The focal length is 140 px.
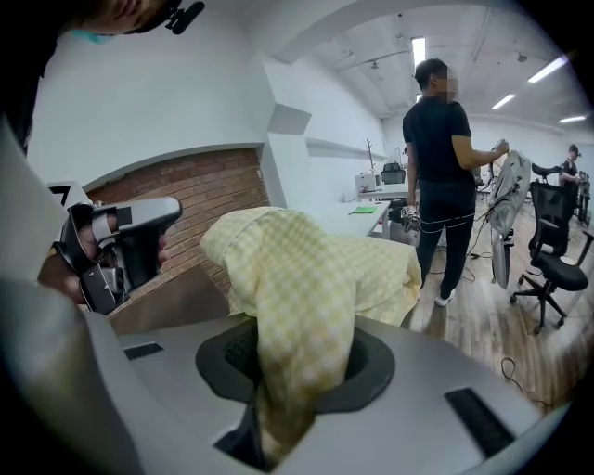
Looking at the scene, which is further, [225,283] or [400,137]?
[400,137]

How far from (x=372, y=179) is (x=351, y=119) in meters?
1.27

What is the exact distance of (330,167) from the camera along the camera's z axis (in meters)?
1.73

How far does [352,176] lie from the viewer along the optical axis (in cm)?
219.5

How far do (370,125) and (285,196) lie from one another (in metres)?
3.49

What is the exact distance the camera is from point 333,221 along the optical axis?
2.882 ft

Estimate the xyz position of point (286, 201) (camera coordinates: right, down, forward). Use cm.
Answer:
(-7.3, -27.7, 101.1)

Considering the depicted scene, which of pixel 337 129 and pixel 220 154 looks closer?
pixel 220 154

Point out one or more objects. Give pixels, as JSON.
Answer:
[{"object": "cloth", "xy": [297, 268]}]

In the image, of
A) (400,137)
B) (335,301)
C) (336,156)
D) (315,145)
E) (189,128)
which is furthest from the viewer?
(400,137)

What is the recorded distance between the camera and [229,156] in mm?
841

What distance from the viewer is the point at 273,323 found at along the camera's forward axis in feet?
0.23

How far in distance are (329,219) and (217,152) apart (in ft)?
2.90

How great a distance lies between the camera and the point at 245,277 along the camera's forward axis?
0.08 m

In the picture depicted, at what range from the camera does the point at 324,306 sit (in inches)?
2.56

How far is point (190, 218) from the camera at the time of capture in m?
0.72

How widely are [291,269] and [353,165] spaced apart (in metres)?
2.70

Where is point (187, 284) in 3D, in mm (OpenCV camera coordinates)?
(-538, 224, 580)
